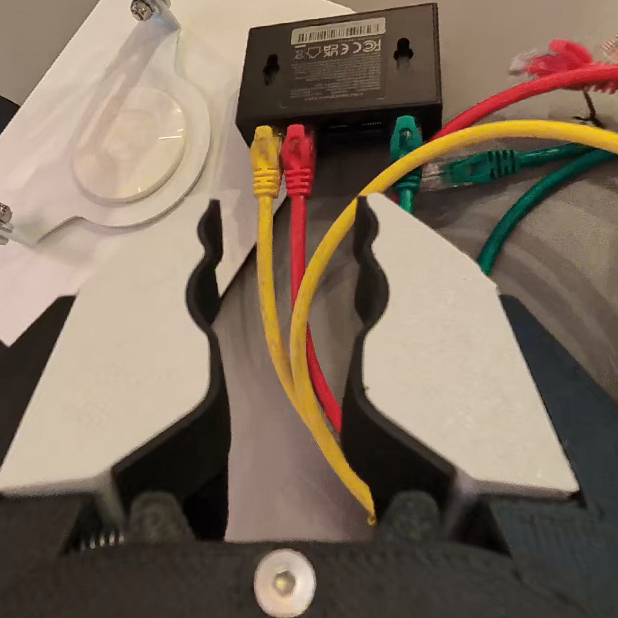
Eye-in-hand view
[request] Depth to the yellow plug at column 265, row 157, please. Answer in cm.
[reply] Depth: 19.2cm.
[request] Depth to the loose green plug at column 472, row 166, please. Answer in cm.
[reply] Depth: 19.4cm.
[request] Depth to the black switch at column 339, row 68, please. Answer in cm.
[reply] Depth: 19.0cm.
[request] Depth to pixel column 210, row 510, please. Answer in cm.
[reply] Depth: 20.6cm.
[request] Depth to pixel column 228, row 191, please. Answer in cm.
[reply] Depth: 22.3cm.
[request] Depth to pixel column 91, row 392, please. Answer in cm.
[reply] Depth: 7.4cm.
